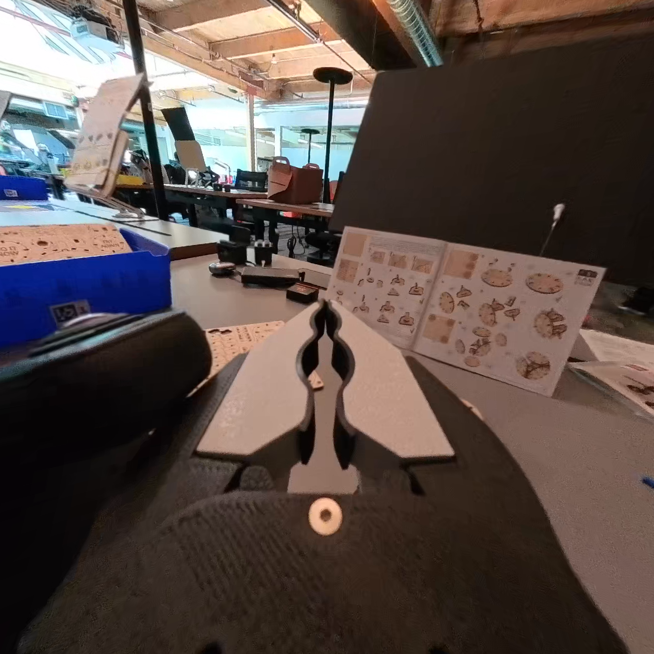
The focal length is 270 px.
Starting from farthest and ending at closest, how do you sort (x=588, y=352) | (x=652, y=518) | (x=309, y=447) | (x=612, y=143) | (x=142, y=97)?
1. (x=142, y=97)
2. (x=588, y=352)
3. (x=612, y=143)
4. (x=652, y=518)
5. (x=309, y=447)

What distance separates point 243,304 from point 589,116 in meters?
0.57

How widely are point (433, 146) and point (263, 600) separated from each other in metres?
0.54

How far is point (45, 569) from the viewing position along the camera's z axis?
0.09m

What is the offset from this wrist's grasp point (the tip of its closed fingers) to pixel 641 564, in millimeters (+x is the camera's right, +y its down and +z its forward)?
(221, 181, 40)

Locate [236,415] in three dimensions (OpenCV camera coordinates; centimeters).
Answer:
(-2.4, 2.4, 7.3)

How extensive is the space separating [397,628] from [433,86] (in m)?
0.61

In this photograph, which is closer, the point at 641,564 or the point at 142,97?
the point at 641,564

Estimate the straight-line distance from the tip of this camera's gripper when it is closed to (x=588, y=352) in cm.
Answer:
55.6

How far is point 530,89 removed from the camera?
375 mm

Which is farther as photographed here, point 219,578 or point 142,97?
point 142,97

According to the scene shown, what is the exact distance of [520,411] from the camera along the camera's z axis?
0.33 meters

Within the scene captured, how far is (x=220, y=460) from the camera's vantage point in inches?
2.49

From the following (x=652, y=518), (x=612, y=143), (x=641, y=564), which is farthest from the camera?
(x=612, y=143)

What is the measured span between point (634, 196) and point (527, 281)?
0.14 metres

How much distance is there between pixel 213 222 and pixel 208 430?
138.24 inches

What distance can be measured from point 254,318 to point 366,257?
22.0 cm

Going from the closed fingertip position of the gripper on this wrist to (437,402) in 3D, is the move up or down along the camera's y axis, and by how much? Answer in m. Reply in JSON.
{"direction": "down", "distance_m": 0.036}

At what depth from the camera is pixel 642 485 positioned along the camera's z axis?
25.0 centimetres

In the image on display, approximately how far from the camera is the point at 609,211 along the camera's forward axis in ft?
1.11

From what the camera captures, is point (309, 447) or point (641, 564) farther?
point (641, 564)

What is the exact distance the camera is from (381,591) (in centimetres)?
4.1

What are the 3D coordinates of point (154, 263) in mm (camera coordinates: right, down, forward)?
(-272, -100, 432)

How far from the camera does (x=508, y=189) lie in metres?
0.38

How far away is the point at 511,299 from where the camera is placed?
36.8 cm

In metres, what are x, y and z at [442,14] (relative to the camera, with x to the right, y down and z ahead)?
(1.681, -4.534, 3.977)

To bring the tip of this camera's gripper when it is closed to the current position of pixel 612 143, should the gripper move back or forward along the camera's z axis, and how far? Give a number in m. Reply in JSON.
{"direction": "forward", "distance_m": 0.184}
